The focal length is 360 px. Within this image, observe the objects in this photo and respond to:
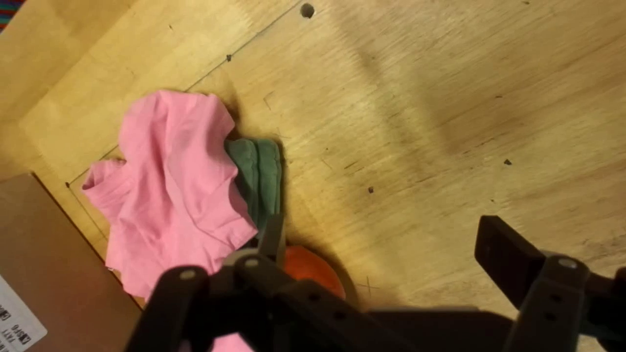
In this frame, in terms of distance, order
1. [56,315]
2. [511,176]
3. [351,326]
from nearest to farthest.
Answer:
[351,326] → [511,176] → [56,315]

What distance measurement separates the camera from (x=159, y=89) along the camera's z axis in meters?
0.299

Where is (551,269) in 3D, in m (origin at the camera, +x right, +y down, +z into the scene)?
(0.074, 0.028, 0.112)

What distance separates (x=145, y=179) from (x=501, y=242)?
26.5 centimetres

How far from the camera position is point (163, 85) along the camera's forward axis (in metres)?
0.297

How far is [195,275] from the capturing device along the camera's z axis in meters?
0.107

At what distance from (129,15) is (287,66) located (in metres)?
0.139

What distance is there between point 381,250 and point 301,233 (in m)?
0.067

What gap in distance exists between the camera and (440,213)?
260 millimetres

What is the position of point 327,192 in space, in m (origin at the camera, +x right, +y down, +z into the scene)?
(0.010, 0.011, 0.281)

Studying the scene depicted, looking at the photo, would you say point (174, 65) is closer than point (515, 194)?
No

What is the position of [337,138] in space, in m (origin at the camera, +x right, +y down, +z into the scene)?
(0.017, -0.030, 0.265)

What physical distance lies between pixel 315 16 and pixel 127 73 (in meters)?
0.170

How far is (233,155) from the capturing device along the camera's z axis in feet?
0.863

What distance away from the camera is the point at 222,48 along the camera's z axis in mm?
271

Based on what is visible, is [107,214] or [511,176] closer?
[511,176]

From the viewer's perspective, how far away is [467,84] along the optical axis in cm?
22.9

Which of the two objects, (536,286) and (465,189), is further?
(465,189)

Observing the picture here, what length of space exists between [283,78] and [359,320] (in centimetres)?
21.3

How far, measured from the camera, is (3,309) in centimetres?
29.2

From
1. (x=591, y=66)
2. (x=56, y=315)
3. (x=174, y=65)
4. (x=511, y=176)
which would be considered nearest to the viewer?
(x=591, y=66)

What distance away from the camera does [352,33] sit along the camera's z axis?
24.0 centimetres

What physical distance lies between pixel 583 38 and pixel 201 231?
0.847 ft
